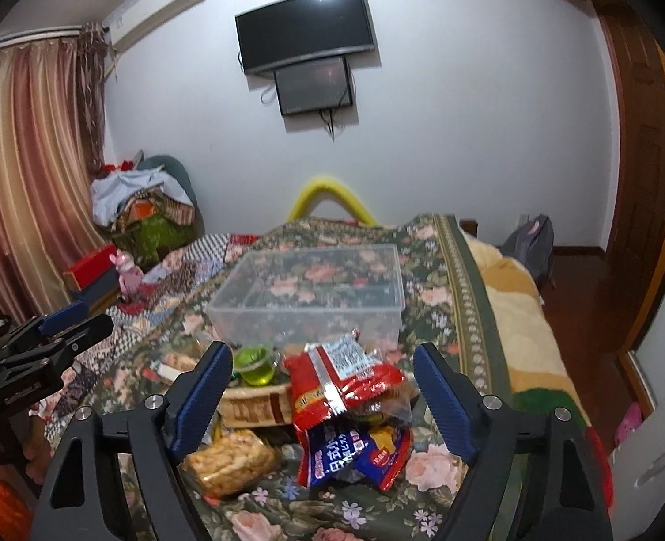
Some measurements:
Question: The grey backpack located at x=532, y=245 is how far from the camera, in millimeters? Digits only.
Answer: 1162

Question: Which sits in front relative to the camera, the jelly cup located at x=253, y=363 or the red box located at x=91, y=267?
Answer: jelly cup

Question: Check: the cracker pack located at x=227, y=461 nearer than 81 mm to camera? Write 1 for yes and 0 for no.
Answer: 0

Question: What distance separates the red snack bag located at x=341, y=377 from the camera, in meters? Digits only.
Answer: 0.211

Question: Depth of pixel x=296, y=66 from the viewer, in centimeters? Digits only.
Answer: 113.7

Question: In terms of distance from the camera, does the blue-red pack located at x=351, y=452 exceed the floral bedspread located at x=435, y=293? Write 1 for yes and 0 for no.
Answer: 0

